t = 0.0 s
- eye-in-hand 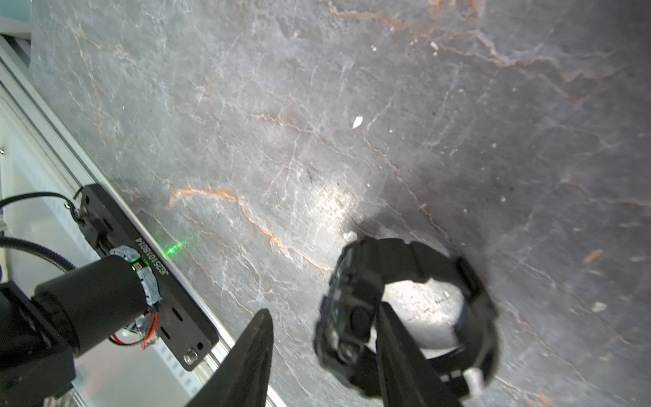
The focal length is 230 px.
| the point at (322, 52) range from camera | 117 millimeters |
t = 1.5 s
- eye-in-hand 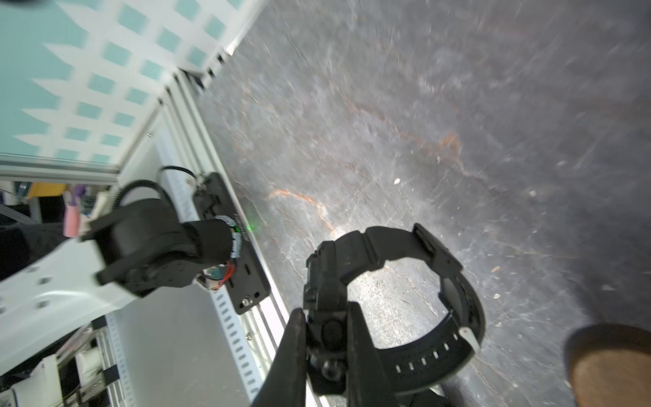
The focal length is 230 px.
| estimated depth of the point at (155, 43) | 375 millimeters |
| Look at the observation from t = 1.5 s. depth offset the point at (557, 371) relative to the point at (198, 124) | -211 millimeters |
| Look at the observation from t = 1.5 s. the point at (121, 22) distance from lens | 332 millimeters |
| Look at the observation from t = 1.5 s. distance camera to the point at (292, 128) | 304 millimeters |
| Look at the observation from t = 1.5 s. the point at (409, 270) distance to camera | 234 millimeters |
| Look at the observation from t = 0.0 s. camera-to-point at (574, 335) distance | 103 millimeters |
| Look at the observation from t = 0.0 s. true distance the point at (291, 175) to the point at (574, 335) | 156 millimeters |
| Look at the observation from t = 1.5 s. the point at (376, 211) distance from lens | 250 millimeters |
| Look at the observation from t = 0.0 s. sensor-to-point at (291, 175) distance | 142 millimeters |
